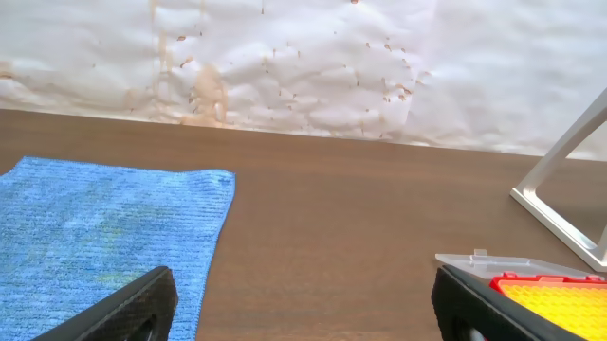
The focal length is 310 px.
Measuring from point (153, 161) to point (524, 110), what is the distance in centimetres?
71.4

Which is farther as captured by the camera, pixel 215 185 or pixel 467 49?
pixel 467 49

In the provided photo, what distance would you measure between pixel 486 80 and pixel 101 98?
73.1 cm

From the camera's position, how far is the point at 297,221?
1.264ft

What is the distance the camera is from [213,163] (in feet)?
1.585

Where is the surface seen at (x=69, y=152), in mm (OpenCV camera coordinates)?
(-340, -28, 457)

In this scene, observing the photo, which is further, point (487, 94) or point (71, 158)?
point (487, 94)

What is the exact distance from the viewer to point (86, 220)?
338mm

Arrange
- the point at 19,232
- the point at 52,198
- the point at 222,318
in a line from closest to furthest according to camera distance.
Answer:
1. the point at 222,318
2. the point at 19,232
3. the point at 52,198

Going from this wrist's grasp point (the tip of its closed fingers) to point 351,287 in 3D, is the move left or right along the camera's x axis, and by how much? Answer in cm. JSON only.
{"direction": "right", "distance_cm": 5.4}

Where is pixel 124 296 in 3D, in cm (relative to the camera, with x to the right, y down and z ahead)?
(-4.4, 3.2, 7.8)

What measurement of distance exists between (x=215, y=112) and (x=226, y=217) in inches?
11.28

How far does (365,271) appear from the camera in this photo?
1.074ft

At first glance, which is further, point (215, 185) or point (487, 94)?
point (487, 94)

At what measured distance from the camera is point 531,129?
645mm

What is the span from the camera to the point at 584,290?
266 millimetres

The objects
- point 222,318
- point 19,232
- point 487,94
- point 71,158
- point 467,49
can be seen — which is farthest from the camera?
point 487,94

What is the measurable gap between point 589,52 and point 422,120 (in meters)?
0.329

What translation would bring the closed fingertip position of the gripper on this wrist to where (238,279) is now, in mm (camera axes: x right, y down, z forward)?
(-56, 69, 201)

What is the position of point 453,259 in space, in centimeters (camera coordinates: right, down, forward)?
(18.2, 10.1, 35.4)

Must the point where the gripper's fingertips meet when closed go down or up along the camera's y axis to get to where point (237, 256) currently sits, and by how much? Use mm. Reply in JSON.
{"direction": "down", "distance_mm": 53}

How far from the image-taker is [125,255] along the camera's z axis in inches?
11.94

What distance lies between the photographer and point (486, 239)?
1.303 ft

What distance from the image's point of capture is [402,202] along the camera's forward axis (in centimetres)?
45.1

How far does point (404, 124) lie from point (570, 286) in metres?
0.407

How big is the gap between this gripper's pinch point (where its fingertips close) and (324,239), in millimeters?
272

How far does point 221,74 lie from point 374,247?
40.5 cm
